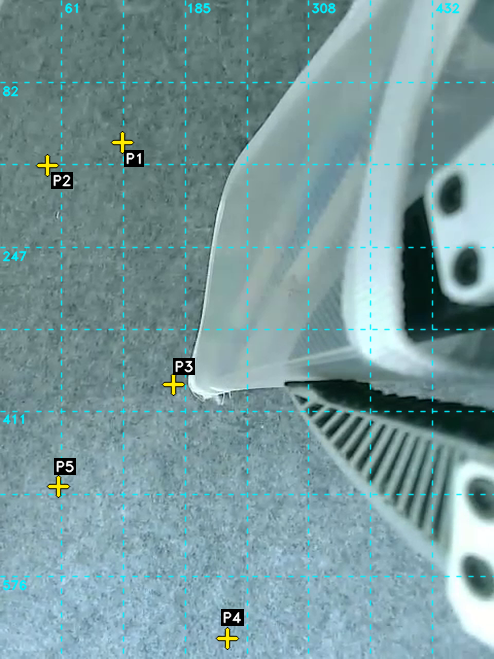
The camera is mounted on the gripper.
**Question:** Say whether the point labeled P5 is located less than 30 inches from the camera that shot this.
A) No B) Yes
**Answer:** B

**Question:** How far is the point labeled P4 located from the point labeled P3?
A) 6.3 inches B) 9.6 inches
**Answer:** A

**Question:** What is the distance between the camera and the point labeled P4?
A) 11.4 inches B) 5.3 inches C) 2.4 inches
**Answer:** A

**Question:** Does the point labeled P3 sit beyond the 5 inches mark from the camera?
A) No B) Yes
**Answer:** B

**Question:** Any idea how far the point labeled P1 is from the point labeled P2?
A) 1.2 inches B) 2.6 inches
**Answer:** B

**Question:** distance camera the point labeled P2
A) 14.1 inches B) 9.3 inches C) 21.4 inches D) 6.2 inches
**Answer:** A

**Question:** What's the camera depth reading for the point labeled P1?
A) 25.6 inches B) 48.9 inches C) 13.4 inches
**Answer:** C

